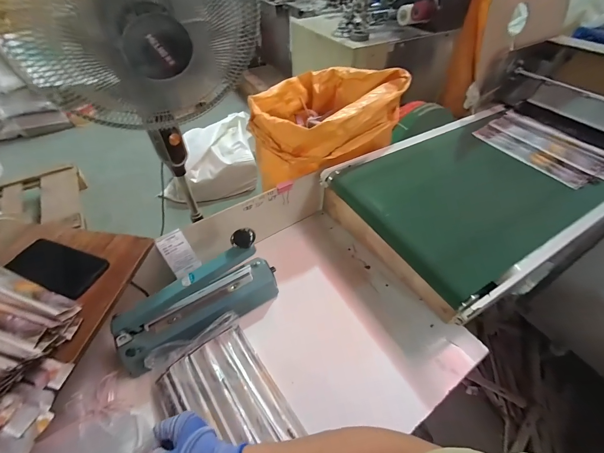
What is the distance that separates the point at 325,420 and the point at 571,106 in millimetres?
1022

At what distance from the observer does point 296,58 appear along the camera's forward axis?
1.695 metres

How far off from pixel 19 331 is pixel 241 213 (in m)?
0.395

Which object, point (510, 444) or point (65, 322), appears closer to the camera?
point (65, 322)

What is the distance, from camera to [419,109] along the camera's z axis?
1424 millimetres

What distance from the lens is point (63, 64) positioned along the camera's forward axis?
1.629 ft

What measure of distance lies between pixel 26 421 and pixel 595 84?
1479mm

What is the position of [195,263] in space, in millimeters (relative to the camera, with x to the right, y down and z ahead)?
(-223, 77, 592)

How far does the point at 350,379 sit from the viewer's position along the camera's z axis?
1.719ft

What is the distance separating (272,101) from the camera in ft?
2.663

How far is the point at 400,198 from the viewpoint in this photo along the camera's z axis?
760 millimetres

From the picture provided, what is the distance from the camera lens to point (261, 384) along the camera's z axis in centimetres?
47.8

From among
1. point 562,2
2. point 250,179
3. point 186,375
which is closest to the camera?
point 186,375

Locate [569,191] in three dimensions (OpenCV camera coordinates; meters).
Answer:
(0.621, -0.082, 0.658)

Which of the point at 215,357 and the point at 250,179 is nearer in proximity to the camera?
the point at 215,357

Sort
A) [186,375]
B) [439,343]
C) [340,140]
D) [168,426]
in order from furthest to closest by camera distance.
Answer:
1. [340,140]
2. [439,343]
3. [186,375]
4. [168,426]

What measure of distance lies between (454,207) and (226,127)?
1329mm

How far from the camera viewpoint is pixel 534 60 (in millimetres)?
960

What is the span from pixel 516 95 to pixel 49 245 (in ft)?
4.259

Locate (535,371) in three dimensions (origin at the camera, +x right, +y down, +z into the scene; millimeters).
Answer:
(784, 489, 952)

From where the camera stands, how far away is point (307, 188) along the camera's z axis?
28.55 inches

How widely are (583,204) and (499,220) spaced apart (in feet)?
0.572

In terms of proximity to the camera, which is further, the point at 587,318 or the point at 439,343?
the point at 587,318
